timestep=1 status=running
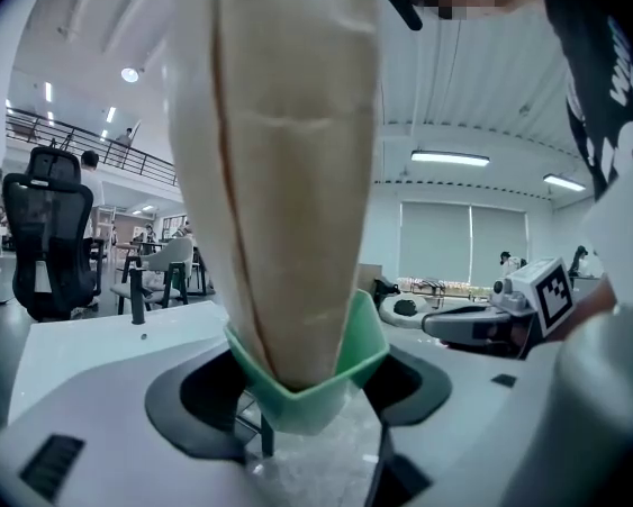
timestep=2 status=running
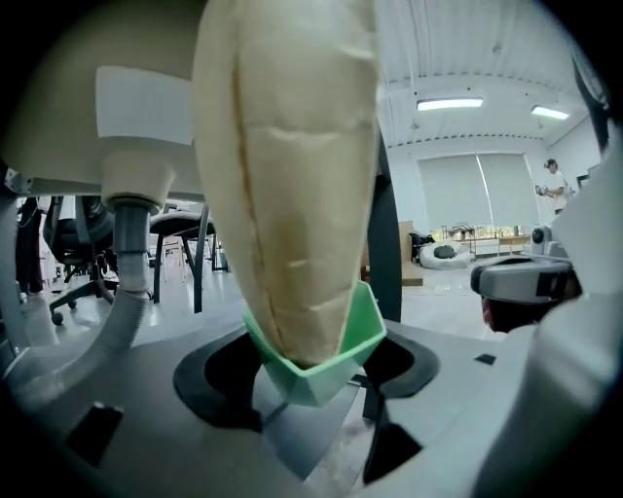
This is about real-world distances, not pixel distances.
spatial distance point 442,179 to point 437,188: 27 centimeters
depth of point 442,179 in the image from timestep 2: 260 centimeters
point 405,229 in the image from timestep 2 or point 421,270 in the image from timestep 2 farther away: point 405,229 in the image from timestep 2
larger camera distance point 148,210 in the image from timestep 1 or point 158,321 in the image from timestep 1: point 148,210 in the image from timestep 1
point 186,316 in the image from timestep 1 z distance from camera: 50 centimeters
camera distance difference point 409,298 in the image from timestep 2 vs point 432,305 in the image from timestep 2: 26 centimeters
